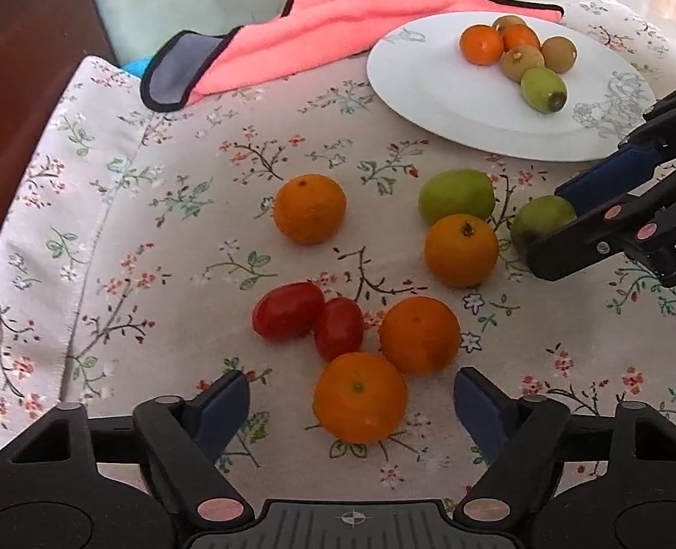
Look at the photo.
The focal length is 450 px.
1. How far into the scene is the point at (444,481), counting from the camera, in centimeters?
Approximately 15 centimeters.
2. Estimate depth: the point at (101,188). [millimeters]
Approximately 264 millimeters.
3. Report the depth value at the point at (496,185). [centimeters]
Approximately 22 centimeters.
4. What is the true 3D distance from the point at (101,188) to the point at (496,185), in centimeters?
Approximately 24 centimeters.
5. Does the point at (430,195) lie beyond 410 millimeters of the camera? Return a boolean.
False
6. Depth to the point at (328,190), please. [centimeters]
Approximately 21 centimeters.
